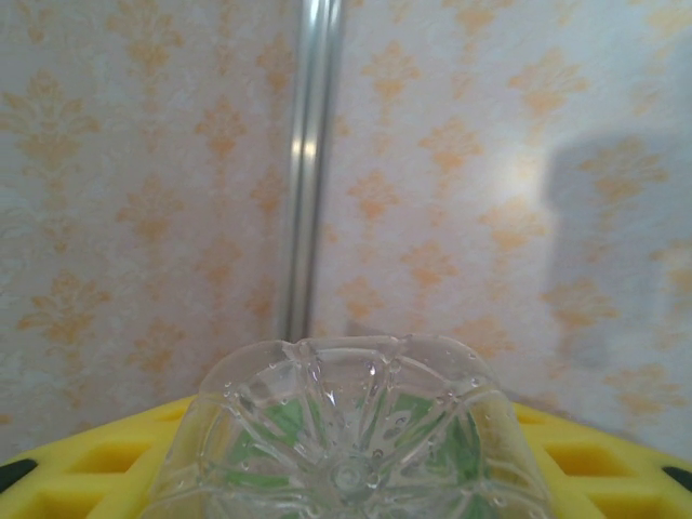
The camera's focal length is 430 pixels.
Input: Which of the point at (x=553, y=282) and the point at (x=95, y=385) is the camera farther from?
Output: The point at (x=553, y=282).
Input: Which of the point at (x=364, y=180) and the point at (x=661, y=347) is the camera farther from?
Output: The point at (x=364, y=180).
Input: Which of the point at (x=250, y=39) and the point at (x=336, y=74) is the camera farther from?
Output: The point at (x=336, y=74).
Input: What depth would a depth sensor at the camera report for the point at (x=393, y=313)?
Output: Around 48.0 cm.
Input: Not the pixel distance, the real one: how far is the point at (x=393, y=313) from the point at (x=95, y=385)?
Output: Around 29.5 cm.
